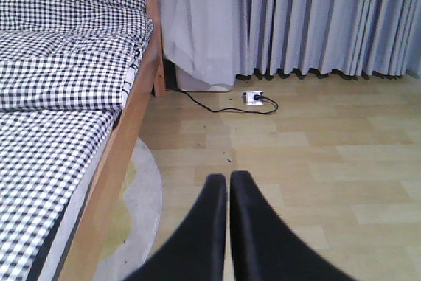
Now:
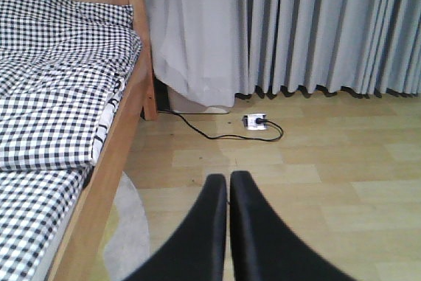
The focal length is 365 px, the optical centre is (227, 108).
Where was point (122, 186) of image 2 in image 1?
[137, 147]
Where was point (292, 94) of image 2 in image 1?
[287, 75]
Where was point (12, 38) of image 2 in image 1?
[45, 17]
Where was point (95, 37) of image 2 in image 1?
[115, 18]
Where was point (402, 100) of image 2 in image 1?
[387, 81]
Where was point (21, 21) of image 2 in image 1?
[52, 3]
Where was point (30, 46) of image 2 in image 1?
[60, 24]
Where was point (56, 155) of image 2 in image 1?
[94, 97]
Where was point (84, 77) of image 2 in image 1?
[111, 45]
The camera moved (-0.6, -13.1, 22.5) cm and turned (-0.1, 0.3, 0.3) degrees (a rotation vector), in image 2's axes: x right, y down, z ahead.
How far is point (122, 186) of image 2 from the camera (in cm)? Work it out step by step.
In image 1: (137, 147)
Lens distortion: small
With the camera's turn undone = (137, 147) rotated by (0.1, -0.3, -0.3) degrees = (135, 147)
Disparity in y = 147 − 186 = -39 px
Pixels from centre = 147 − 108 = 39 px
Depth = (focal length × move down − pixels from centre × move ahead) ÷ disparity = (365 × (-13.1) − 39 × 22.5) ÷ (-39) = (-4781.5 − 877.5) ÷ (-39) = -5659 ÷ (-39) = 145.1 cm
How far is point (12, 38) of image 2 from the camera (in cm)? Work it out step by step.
In image 1: (45, 17)
Lens distortion: small
With the camera's turn undone = (45, 17) rotated by (0.1, -0.3, -0.3) degrees = (42, 17)
Disparity in x = 42 − 12 = 30 px
Pixels from centre = 42 − 227 = -185 px
Depth = (focal length × move right − pixels from centre × move ahead) ÷ disparity = (365 × (-0.6) − (-185) × 22.5) ÷ 30 = (-219 − (-4162.5)) ÷ 30 = 3943.5 ÷ 30 = 131.4 cm
